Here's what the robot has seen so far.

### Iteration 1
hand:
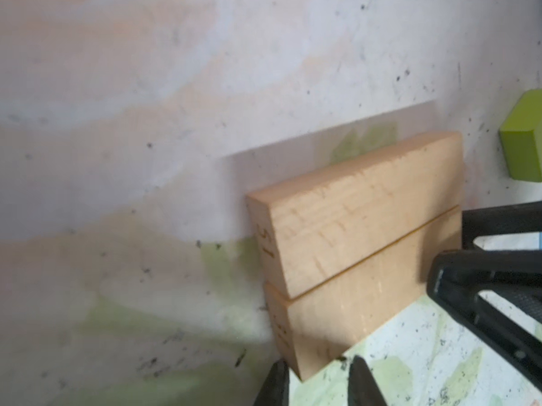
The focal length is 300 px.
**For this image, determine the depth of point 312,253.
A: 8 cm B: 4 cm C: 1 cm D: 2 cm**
A

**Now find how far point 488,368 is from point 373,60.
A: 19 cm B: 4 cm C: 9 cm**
A

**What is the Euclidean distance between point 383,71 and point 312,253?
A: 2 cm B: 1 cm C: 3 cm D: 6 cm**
D


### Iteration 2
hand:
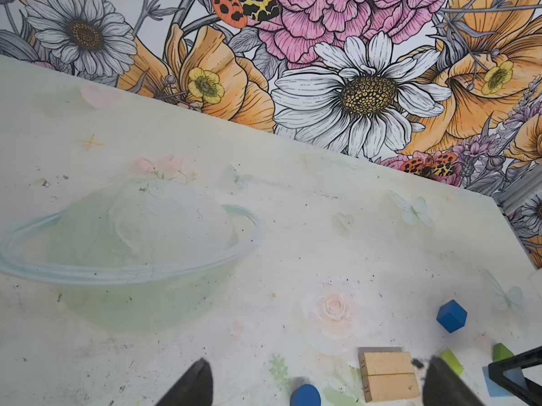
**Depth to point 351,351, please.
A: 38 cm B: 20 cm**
A

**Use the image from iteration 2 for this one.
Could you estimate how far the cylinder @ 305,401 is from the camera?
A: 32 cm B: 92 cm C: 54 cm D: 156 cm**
A

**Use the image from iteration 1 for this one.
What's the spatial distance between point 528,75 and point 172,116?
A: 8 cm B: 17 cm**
B

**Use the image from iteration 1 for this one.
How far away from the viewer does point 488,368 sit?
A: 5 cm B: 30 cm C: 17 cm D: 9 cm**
C

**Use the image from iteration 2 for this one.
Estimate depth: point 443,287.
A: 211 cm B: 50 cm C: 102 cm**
B

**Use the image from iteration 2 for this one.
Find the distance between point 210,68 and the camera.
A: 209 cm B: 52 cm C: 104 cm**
B

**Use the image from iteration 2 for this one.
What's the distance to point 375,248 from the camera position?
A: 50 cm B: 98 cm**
A

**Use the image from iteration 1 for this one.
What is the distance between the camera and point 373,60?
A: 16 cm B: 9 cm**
B

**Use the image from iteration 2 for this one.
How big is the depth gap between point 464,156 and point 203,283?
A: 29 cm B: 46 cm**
A

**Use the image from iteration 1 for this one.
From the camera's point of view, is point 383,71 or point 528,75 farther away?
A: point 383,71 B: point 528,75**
B

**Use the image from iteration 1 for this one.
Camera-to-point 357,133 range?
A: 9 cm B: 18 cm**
A

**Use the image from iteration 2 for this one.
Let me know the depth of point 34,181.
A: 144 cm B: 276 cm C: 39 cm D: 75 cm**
C

